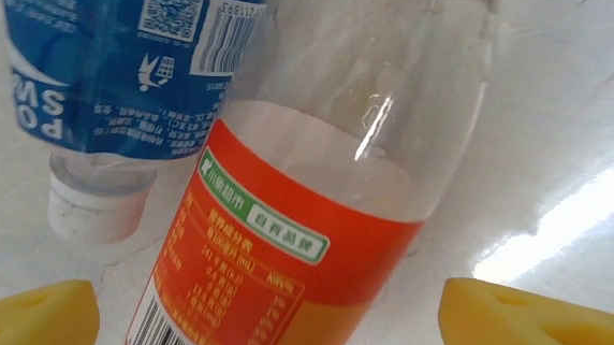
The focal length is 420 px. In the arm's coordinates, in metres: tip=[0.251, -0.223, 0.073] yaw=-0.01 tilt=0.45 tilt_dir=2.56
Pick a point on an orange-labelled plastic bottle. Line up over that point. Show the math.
Orange-labelled plastic bottle: pixel (281, 259)
Going straight down, the gripper lands at: (267, 301)
Offset right in the picture ≈ 0.005 m
Offset up in the picture ≈ 0.012 m
Picture right, in the arm's axes = (cos(yaw), sin(yaw)) = (cos(-0.01), sin(-0.01)) = (1.000, -0.010)
Picture up, in the arm's axes = (-sin(yaw), cos(yaw)) = (0.010, 1.000)
Move = offset right × picture right + offset up × picture up = 0.005 × (1.000, -0.010) + 0.012 × (0.010, 1.000) = (0.005, 0.012) m
New position = tip + move = (0.251, -0.223) + (0.005, 0.012) = (0.256, -0.211) m
Distance to move = √(0.005² + 0.012²) = 0.013 m
Lined up to begin with (within 0.02 m)? 0.013 < 0.02, so yes
